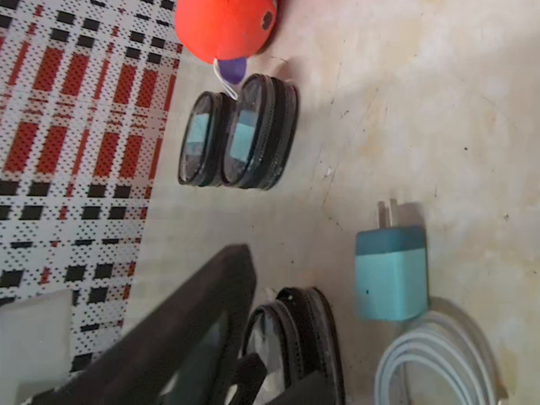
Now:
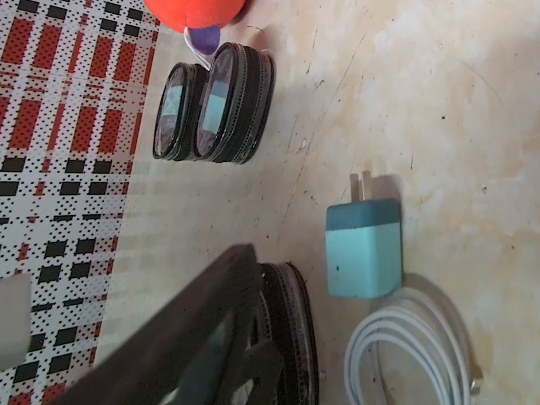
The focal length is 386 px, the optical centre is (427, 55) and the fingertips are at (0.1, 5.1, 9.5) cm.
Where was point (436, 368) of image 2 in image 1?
[465, 387]
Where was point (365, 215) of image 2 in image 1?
[393, 241]
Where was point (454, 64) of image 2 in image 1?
[475, 99]
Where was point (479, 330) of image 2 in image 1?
[504, 351]
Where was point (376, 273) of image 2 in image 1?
[403, 297]
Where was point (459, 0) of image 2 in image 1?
[479, 39]
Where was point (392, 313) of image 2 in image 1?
[420, 335]
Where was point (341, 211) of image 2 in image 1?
[370, 237]
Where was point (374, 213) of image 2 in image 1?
[401, 239]
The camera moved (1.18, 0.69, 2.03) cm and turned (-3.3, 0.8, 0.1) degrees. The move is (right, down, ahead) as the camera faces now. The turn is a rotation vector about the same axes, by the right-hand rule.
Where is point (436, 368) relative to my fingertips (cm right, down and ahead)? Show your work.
Same point in image 1: (465, 387)
Lens distortion: small
Corrected for the turn = (465, 387) rotated by (3.3, -0.8, -0.1) degrees = (458, 350)
Parallax in x = 458 - 436 = 22 px
Pixels from centre = 458 - 427 = 31 px
Depth = (focal length * move right - pixels from centre * move ahead) / parallax = (386 * 1.18 - 31 * 2.03) / 22 = (455.48 - 62.93) / 22 = 392.55 / 22 = 17.8 cm
Right of the camera ~ 0.4 cm
Down from the camera ~ 13.5 cm
From the fingertips = (right, down, depth) - fingertips = (0.4, 13.5, 17.8) - (0.1, 5.1, 9.5) = (0.3, 8.4, 8.3) cm
Between the fingers? no
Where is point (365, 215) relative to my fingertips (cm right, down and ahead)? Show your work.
Same point in image 1: (393, 241)
Lens distortion: small
Corrected for the turn = (393, 241) rotated by (3.3, -0.8, -0.1) degrees = (389, 215)
Parallax in x = 389 - 365 = 24 px
Pixels from centre = 389 - 427 = -38 px
Depth = (focal length * move right - pixels from centre * move ahead) / parallax = (386 * 1.18 - (-38) * 2.03) / 24 = (455.48 - (-77.14)) / 24 = 532.62 / 24 = 22.2 cm
Right of the camera ~ -3.6 cm
Down from the camera ~ 8.6 cm
From the fingertips = (right, down, depth) - fingertips = (-3.6, 8.6, 22.2) - (0.1, 5.1, 9.5) = (-3.7, 3.5, 12.7) cm
Between the fingers? no
